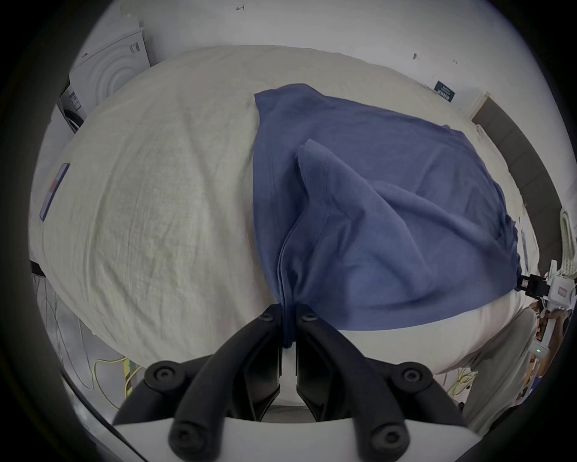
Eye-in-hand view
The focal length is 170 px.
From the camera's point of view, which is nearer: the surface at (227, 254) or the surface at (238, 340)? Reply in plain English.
Of the surface at (227, 254) and the surface at (238, 340), the camera is closer to the surface at (238, 340).
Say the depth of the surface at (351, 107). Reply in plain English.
The camera is separated from the surface at (351, 107) by 21.3 cm.
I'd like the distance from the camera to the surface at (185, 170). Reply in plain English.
Seen from the camera, the surface at (185, 170) lies at a depth of 14.9 cm.
